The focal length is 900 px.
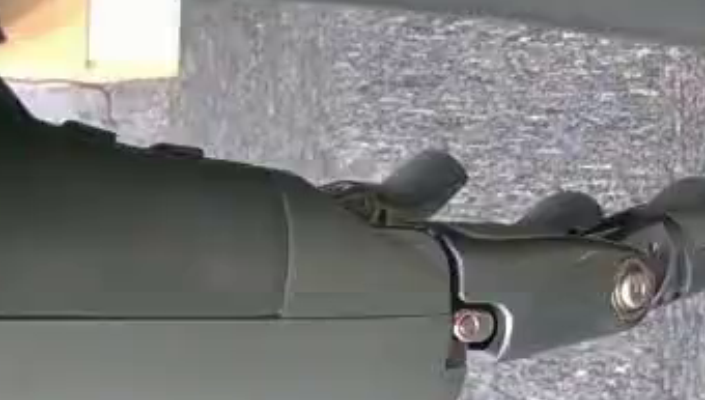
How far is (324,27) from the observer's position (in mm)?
703

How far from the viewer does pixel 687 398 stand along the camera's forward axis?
44.6 centimetres

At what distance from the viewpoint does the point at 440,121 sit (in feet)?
1.978

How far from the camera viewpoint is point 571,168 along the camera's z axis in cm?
51.0

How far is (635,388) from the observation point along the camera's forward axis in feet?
1.545

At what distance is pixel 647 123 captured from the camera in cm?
46.5

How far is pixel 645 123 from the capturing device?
467 millimetres

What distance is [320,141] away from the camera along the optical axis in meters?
0.710
